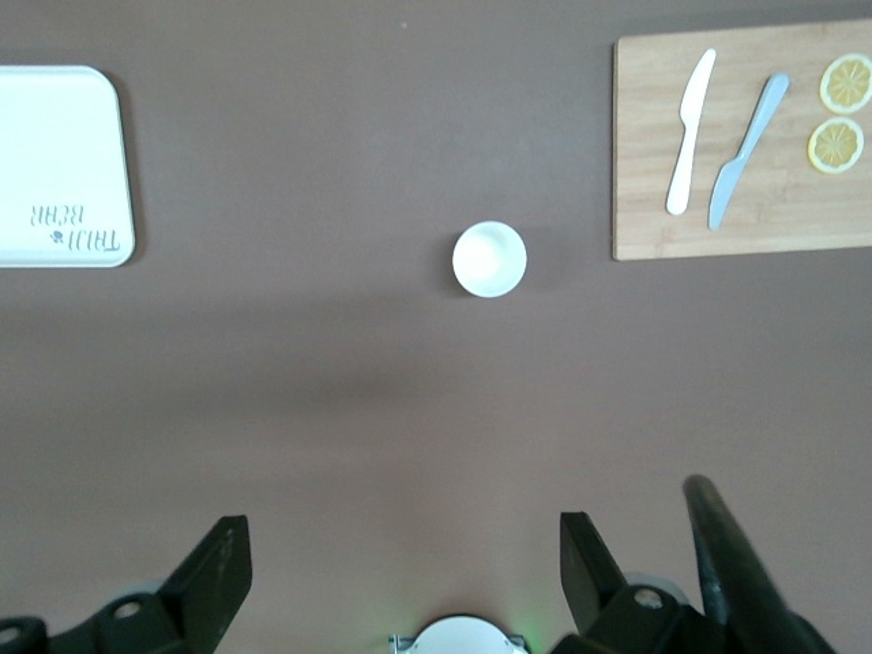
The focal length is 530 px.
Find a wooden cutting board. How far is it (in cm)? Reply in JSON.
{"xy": [785, 207], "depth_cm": 59.5}
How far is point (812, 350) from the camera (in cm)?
64.1
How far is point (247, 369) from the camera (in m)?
0.656
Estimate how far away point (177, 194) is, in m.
0.613
